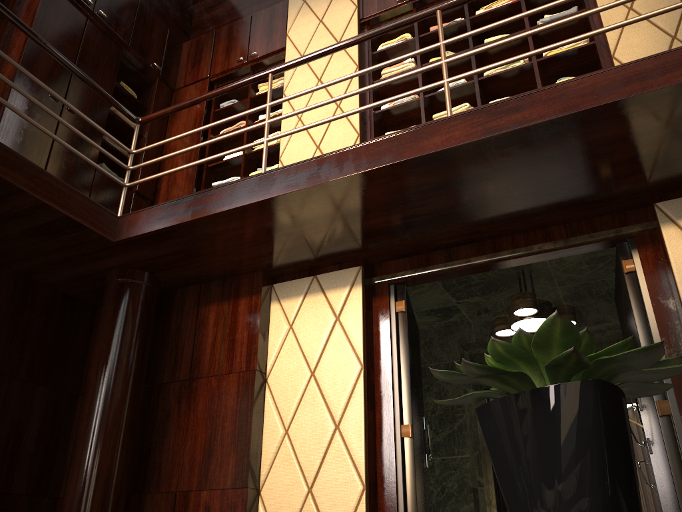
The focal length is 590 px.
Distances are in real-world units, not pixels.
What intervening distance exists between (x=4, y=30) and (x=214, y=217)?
2.17 m

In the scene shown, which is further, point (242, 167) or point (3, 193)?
point (242, 167)

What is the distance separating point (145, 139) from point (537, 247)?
3063 millimetres

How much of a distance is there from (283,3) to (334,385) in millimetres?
3255

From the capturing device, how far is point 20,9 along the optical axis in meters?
3.96

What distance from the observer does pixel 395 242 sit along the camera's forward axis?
127 inches

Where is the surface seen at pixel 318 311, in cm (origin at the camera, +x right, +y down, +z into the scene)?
(-13, 31, 334)

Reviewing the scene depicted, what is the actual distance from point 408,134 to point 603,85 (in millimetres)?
797

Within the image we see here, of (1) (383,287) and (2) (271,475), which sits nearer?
(2) (271,475)

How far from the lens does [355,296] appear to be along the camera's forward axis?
328cm

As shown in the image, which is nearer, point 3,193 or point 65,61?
point 3,193

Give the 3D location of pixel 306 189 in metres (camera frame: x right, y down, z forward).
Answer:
(-0.16, -0.31, 2.77)

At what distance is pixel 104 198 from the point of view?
407cm

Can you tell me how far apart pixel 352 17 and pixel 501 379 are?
4.13 metres

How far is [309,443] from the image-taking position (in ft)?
9.93

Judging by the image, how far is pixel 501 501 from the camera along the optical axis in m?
4.28

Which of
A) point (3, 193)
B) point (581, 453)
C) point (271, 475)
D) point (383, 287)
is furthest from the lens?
point (383, 287)

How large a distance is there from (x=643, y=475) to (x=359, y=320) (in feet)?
7.73

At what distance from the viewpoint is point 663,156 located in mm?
2534

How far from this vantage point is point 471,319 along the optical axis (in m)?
4.53

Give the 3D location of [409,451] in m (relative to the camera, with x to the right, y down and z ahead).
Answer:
(0.35, 0.98, 2.96)

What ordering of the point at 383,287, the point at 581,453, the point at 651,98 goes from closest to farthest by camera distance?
1. the point at 581,453
2. the point at 651,98
3. the point at 383,287

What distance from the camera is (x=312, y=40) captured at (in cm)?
437
